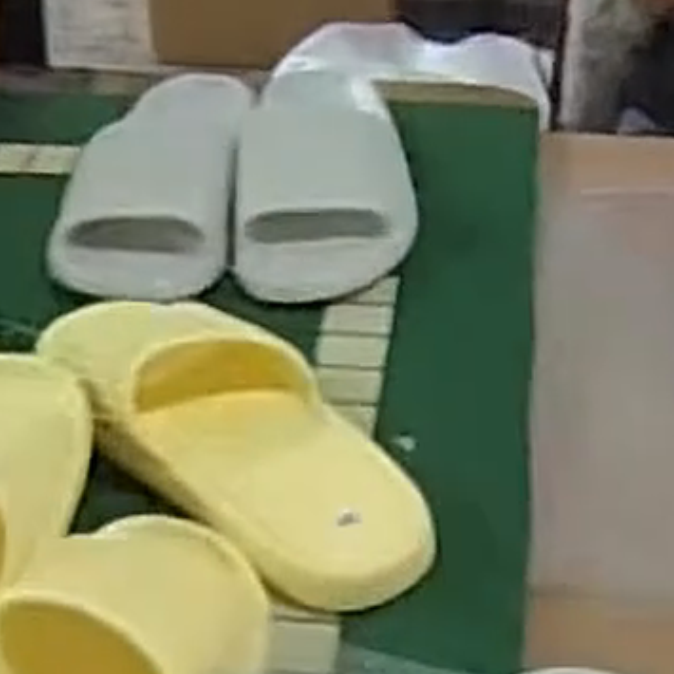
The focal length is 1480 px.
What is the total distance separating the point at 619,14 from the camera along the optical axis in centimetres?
131.9

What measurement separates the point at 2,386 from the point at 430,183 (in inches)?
13.53

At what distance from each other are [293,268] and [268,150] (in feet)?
0.289

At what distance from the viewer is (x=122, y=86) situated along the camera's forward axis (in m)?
1.130

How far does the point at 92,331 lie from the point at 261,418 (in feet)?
0.360

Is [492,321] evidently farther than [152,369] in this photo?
Yes

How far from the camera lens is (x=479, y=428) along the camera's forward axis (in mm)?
776

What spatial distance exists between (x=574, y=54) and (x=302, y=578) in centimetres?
83.8

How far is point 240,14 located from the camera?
227.4cm

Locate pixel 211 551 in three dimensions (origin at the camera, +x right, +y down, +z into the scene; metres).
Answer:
(-0.055, 0.094, 0.663)

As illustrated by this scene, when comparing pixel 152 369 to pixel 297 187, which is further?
pixel 297 187

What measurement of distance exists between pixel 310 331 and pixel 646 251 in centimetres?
22.4

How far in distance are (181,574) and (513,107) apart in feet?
1.667

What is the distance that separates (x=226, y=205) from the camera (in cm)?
87.8

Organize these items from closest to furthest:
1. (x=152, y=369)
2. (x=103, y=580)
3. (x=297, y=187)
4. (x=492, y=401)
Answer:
(x=103, y=580)
(x=152, y=369)
(x=492, y=401)
(x=297, y=187)

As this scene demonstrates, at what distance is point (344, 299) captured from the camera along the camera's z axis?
2.791ft

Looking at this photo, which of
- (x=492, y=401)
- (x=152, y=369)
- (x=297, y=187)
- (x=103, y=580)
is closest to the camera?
(x=103, y=580)

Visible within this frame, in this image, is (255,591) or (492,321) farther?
(492,321)

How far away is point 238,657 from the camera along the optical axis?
63.0 centimetres

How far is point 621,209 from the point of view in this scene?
3.210 ft

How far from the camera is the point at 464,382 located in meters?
0.801

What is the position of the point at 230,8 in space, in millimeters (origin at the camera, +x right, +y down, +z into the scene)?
(-166, -511, 2269)

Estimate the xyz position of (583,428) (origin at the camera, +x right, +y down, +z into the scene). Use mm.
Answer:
(127, 46, 771)
